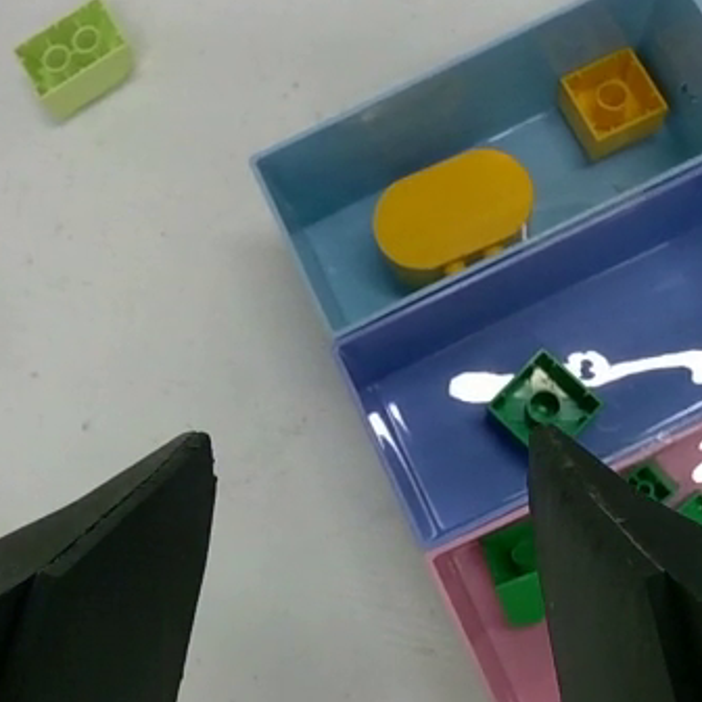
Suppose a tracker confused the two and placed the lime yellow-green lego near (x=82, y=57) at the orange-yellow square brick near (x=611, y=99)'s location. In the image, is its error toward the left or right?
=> right
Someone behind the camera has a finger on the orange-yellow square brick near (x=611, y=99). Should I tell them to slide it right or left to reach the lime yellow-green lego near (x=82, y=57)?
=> left
